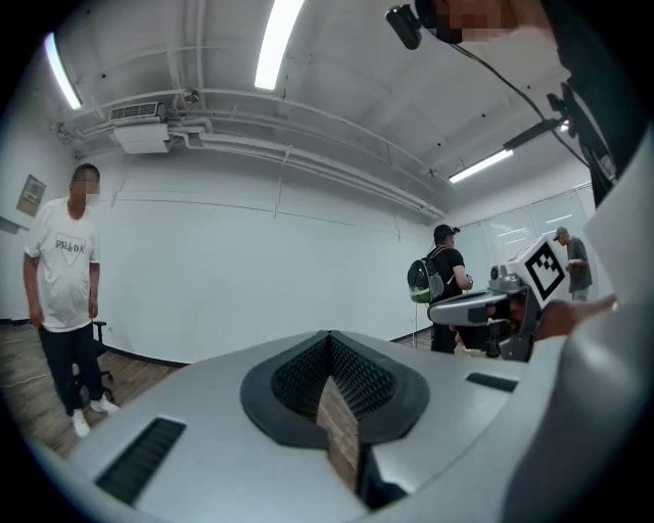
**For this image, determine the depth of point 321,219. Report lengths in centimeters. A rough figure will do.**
Roughly 236 centimeters.

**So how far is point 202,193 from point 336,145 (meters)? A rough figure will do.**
Approximately 2.36 meters.

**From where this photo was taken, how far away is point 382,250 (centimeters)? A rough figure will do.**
Point 382,250 sits about 283 centimeters away.

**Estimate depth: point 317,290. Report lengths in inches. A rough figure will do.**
84 inches from the camera.

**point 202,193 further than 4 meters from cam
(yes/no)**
No.

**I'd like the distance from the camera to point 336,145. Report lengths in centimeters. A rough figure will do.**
Roughly 247 centimeters from the viewpoint.

